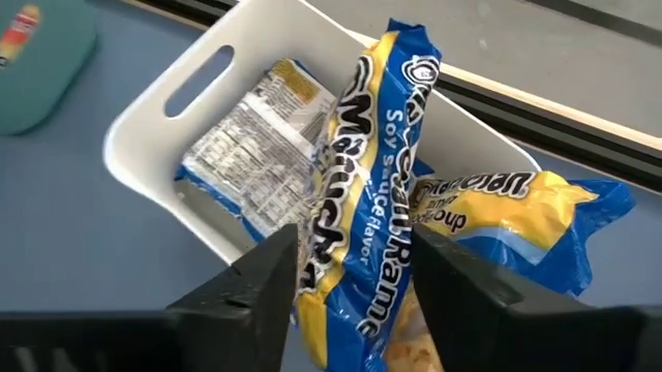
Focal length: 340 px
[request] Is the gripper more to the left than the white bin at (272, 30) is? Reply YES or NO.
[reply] NO
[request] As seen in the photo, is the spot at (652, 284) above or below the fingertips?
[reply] In the photo, the spot at (652, 284) is below the fingertips.
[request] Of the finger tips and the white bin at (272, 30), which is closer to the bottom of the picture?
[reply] The finger tips are closer to the bottom edge than the white bin at (272, 30).
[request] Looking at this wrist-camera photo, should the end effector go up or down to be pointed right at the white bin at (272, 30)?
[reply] In this camera frame, the fingers aim at the white bin at (272, 30) once they move up.
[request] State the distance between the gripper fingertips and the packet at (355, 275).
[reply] The packet at (355, 275) lies roughly 1.2 cm from the fingertips.
